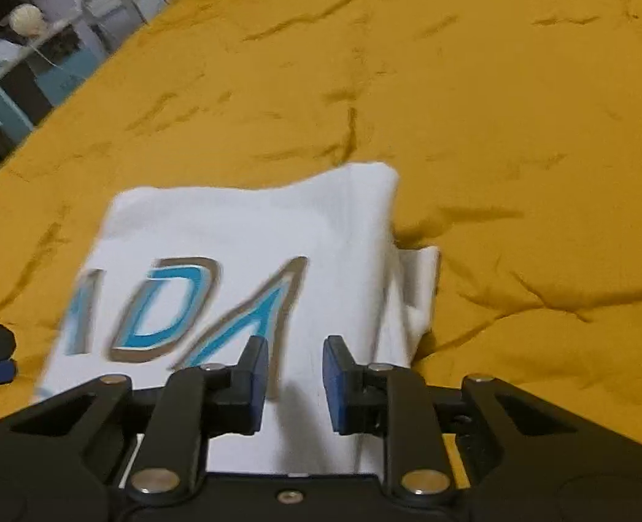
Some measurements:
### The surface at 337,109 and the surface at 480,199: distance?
around 197 millimeters

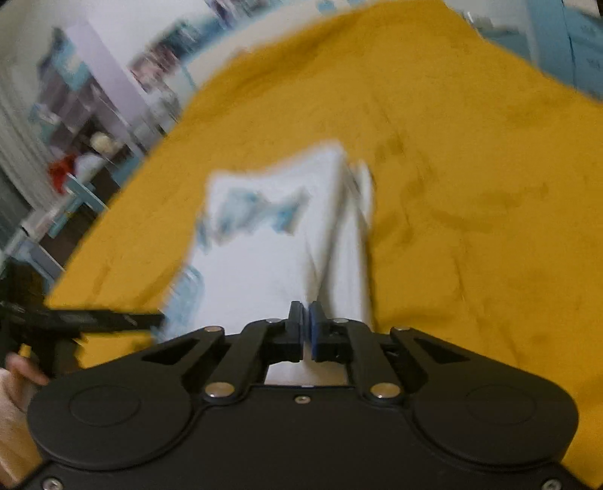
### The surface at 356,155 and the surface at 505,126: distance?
around 215 millimeters

